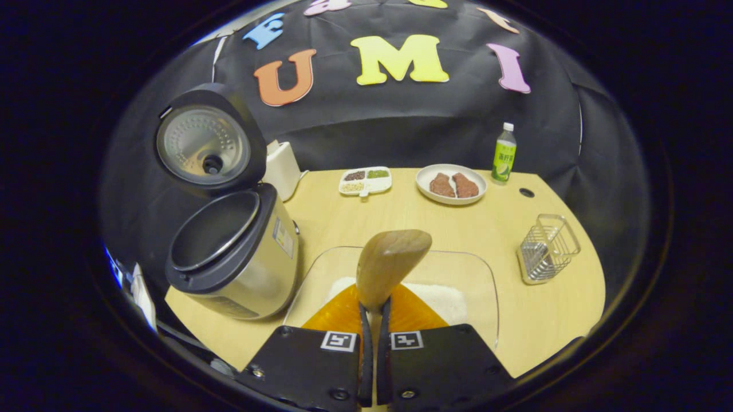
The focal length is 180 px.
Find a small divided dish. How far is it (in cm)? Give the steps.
Pixel: (365, 181)
Opposite edges: (339, 184), (392, 179)
Size in pixels = √((392 - 339)² + (184 - 179)²) = 53 px
True size ≈ 16.4 cm
Depth = focal length × true size / size in pixels = 180 × 16.4 / 53 = 55.7 cm
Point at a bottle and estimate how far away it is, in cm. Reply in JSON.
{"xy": [505, 152], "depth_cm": 39.2}
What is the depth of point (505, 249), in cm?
28.2
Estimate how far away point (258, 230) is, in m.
0.171
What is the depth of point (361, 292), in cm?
10.2
